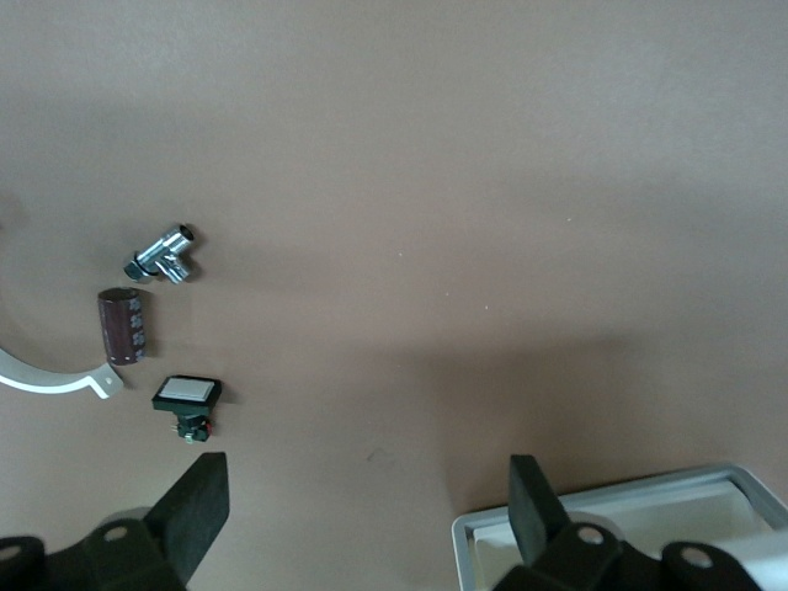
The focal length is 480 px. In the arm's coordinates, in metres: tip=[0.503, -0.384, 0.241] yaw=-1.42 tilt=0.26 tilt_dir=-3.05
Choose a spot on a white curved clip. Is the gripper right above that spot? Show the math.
White curved clip: at (17, 374)
Going straight down, the gripper lands at: (389, 275)
Gap right in the picture: about -0.334 m
Gap up in the picture: about -0.085 m
Picture right, in the arm's axes = (cos(yaw), sin(yaw)) = (cos(-1.42), sin(-1.42)) = (0.150, -0.989)
Picture up, in the arm's axes = (-sin(yaw), cos(yaw)) = (0.989, 0.150)
Move = gap right * picture right + gap up * picture up = -0.334 * (0.150, -0.989) + (-0.085) * (0.989, 0.150) = (-0.134, 0.318) m
Target = tip + move = (0.503, -0.384) + (-0.134, 0.318) = (0.369, -0.066) m
Length of the move = sqrt((-0.134)^2 + 0.318^2) = 0.345 m
Lined up (within 0.02 m)? 0.345 >= 0.02, so no
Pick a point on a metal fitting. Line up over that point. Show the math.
Metal fitting: at (160, 259)
Going straight down, the gripper lands at: (389, 275)
Gap right in the picture: about -0.178 m
Gap up in the picture: about 0.022 m
Picture right, in the arm's axes = (cos(yaw), sin(yaw)) = (cos(-1.42), sin(-1.42)) = (0.150, -0.989)
Picture up, in the arm's axes = (-sin(yaw), cos(yaw)) = (0.989, 0.150)
Move = gap right * picture right + gap up * picture up = -0.178 * (0.150, -0.989) + 0.022 * (0.989, 0.150) = (-0.005, 0.179) m
Target = tip + move = (0.503, -0.384) + (-0.005, 0.179) = (0.498, -0.205) m
Length of the move = sqrt((-0.005)^2 + 0.179^2) = 0.179 m
Lined up to begin with (within 0.02 m)? 0.179 >= 0.02, so no
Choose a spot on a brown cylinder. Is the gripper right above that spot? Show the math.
Brown cylinder: at (118, 302)
Going straight down, the gripper lands at: (389, 275)
Gap right in the picture: about -0.218 m
Gap up in the picture: about -0.013 m
Picture right, in the arm's axes = (cos(yaw), sin(yaw)) = (cos(-1.42), sin(-1.42)) = (0.150, -0.989)
Picture up, in the arm's axes = (-sin(yaw), cos(yaw)) = (0.989, 0.150)
Move = gap right * picture right + gap up * picture up = -0.218 * (0.150, -0.989) + (-0.013) * (0.989, 0.150) = (-0.046, 0.214) m
Target = tip + move = (0.503, -0.384) + (-0.046, 0.214) = (0.457, -0.170) m
Length of the move = sqrt((-0.046)^2 + 0.214^2) = 0.219 m
Lined up (within 0.02 m)? 0.219 >= 0.02, so no
